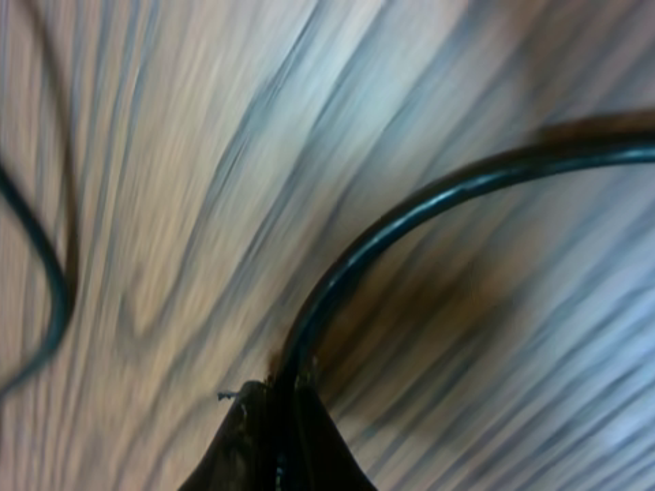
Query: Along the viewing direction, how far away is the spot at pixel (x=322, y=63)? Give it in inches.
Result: about 2.8 in
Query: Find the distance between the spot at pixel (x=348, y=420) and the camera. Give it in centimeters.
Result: about 9.9 cm
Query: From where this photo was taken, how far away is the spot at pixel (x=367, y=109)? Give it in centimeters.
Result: about 7.1 cm
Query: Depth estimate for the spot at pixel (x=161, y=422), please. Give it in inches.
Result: about 4.7 in
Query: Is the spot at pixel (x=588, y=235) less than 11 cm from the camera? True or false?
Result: true
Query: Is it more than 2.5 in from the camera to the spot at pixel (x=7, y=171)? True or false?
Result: true
